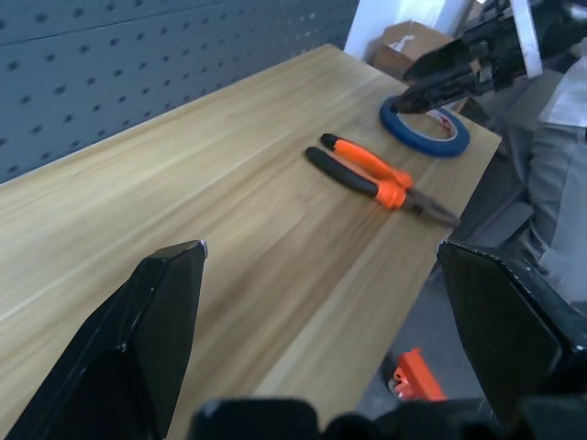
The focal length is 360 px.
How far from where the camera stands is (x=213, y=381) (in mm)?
211

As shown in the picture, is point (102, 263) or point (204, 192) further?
point (204, 192)

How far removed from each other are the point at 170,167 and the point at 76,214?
0.085 metres

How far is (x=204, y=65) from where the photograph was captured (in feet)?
1.209

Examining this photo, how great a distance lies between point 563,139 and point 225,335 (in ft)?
2.868

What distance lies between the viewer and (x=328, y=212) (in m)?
0.322

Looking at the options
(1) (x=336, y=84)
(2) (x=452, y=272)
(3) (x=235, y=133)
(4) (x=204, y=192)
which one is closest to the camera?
(2) (x=452, y=272)

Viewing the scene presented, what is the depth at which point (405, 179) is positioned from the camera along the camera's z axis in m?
0.349

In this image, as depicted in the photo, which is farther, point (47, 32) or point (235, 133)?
point (235, 133)

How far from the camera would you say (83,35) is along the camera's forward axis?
9.91 inches

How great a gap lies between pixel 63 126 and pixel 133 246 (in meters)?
0.118

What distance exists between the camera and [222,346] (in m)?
0.225

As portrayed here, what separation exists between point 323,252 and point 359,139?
0.176 metres

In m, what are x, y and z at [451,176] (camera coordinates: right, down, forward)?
(0.180, -0.053, 0.403)

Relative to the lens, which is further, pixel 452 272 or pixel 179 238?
pixel 179 238

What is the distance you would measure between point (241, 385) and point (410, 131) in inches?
13.34

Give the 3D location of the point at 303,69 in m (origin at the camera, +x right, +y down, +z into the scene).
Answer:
(0.016, -0.215, 0.499)

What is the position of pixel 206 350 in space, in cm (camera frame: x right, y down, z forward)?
(-5.2, 7.8, 22.1)

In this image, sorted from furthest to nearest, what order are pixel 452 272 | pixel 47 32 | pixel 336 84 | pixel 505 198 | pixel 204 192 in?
pixel 505 198
pixel 336 84
pixel 204 192
pixel 47 32
pixel 452 272

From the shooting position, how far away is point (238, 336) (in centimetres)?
23.1

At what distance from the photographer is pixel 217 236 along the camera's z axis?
27.8 cm

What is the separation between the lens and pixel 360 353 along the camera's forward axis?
241 mm

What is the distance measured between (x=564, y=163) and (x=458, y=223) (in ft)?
2.034
